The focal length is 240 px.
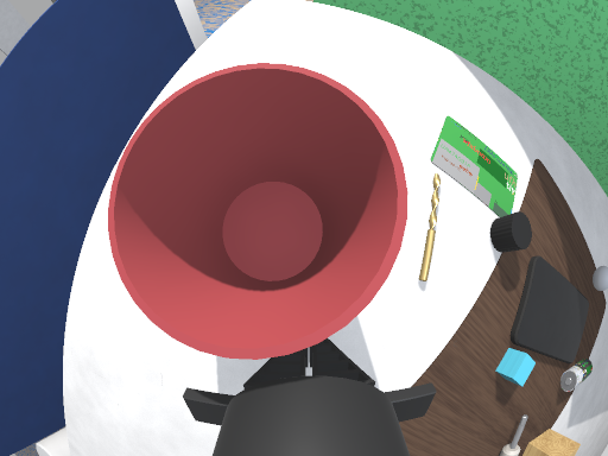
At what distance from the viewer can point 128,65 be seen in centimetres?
21.5

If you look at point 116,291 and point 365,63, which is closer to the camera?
point 116,291

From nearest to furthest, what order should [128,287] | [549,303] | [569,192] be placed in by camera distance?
[128,287]
[549,303]
[569,192]

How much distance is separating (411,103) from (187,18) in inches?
47.74

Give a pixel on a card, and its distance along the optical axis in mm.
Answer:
[475,166], 146 mm

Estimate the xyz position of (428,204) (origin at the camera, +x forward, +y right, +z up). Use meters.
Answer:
(0.141, 0.081, 0.015)

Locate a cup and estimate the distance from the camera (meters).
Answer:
(258,210), 0.135 meters

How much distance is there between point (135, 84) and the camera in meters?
0.248

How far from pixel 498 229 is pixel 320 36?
0.217 metres

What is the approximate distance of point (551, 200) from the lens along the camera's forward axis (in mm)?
144

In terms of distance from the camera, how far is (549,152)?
0.510ft

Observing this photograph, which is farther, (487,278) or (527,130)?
(527,130)

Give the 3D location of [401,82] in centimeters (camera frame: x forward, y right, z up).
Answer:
(15.9, 8.0, 11.9)

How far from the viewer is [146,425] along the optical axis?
0.109 metres

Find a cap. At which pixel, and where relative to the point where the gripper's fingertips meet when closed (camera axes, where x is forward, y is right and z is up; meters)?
(511, 233), offset (-0.007, 0.133, 0.058)

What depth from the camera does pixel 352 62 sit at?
0.531 ft

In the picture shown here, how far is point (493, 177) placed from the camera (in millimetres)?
145

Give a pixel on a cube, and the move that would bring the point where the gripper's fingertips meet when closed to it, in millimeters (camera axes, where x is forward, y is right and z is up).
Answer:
(515, 366), offset (-19, 151, -39)

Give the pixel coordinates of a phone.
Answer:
[548,311]

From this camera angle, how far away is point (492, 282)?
5.15 inches

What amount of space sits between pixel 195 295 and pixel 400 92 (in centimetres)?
19.3

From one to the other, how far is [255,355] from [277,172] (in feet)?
0.323
